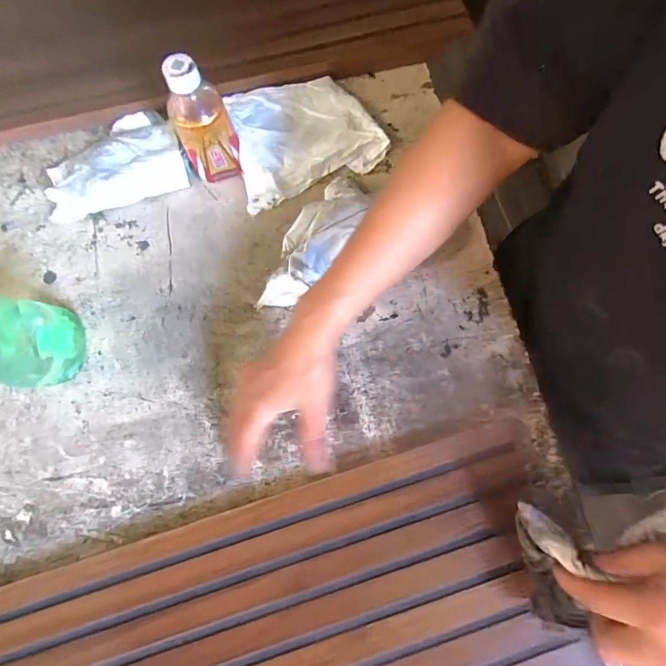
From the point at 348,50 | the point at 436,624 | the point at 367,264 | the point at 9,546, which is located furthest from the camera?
the point at 348,50

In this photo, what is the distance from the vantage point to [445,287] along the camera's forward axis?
0.441m

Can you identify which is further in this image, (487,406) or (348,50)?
(348,50)

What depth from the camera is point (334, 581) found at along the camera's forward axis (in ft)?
1.155

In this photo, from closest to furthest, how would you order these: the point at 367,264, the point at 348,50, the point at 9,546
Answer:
1. the point at 367,264
2. the point at 9,546
3. the point at 348,50

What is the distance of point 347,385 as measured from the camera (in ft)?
1.359

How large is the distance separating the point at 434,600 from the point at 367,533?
0.078m

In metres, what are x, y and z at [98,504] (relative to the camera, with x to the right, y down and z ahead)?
(-0.233, 0.171, 0.391)

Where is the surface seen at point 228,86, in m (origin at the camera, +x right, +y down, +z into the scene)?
(-0.131, -0.309, 0.494)

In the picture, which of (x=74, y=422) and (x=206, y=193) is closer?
(x=74, y=422)

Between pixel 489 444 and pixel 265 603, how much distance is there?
254 millimetres

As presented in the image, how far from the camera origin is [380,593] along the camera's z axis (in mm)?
348

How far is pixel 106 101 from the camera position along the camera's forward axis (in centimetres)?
49.0

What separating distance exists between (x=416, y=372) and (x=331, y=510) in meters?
0.161

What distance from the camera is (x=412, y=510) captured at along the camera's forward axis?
1.199 feet

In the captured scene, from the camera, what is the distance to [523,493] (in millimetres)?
379

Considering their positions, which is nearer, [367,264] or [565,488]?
[367,264]

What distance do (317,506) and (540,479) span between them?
21.9 centimetres

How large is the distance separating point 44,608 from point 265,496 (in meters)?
0.215

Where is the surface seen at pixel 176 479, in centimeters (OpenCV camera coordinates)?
(-15.7, 14.8, 39.6)

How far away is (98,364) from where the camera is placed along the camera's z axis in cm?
42.9

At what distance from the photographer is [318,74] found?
1.669 feet

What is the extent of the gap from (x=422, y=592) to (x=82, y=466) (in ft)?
1.150
